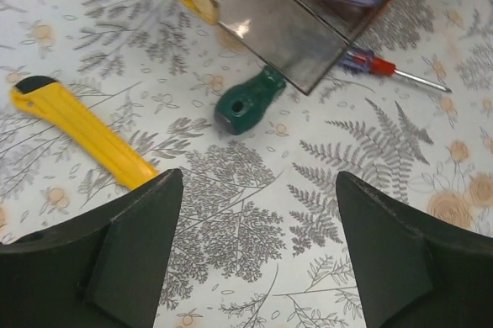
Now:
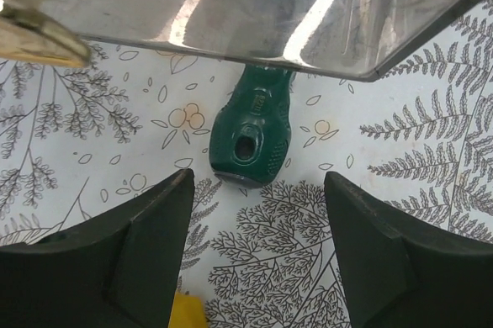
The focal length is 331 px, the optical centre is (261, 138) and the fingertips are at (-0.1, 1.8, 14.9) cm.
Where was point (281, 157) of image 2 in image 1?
[252, 124]
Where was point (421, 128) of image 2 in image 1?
[332, 159]
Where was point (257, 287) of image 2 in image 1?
[196, 190]
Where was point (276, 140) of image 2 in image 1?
[254, 114]
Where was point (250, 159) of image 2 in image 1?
[237, 112]
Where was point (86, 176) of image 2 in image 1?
[141, 79]
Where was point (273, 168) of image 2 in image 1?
[244, 127]
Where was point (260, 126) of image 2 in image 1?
[250, 102]
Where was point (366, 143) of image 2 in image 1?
[299, 150]
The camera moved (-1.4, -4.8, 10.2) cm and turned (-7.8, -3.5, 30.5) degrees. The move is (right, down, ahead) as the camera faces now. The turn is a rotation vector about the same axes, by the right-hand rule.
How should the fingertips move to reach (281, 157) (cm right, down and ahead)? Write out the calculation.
Match in image 1: (252, 124)
Lens distortion: small
Corrected for the turn = (252, 124) rotated by (7.8, 3.5, -30.5) degrees = (254, 82)
Parallax in y = 82 − 157 = -75 px
Pixels from centre = 82 − 138 = -56 px
Depth = (focal length × move down − pixels from centre × move ahead) ÷ parallax = (331 × (-4.8) − (-56) × 10.2) ÷ (-75) = (-1588.8 − (-571.2)) ÷ (-75) = -1017.6 ÷ (-75) = 13.6 cm
Right of the camera = (x − centre x) × depth ÷ focal length = (281 − 261) × 13.6 ÷ 331 = 0.8 cm
Down from the camera = (y − centre y) × depth ÷ focal length = (157 − 138) × 13.6 ÷ 331 = 0.8 cm
Offset = (right, down, depth) − fingertips = (0.8, 0.8, 13.6) − (-0.1, 1.8, 14.9) = (0.9, -1.0, -1.3) cm
Between the fingers? maybe
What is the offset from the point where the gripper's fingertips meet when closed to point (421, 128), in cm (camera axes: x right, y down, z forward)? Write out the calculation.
Match in image 1: (332, 159)
Lens distortion: small
Corrected for the turn = (332, 159) rotated by (7.8, 3.5, -30.5) degrees = (342, 71)
Parallax in x = 342 − 421 = -79 px
Pixels from centre = 342 − 261 = 81 px
Depth = (focal length × move right − pixels from centre × move ahead) ÷ parallax = (331 × (-1.4) − 81 × 10.2) ÷ (-79) = (-463.4 − 826.2) ÷ (-79) = -1289.6 ÷ (-79) = 16.3 cm
Right of the camera = (x − centre x) × depth ÷ focal length = (421 − 261) × 16.3 ÷ 331 = 7.9 cm
Down from the camera = (y − centre y) × depth ÷ focal length = (128 − 138) × 16.3 ÷ 331 = -0.5 cm
Offset = (right, down, depth) − fingertips = (7.9, -0.5, 16.3) − (-0.1, 1.8, 14.9) = (8.0, -2.3, 1.4) cm
Between the fingers? no
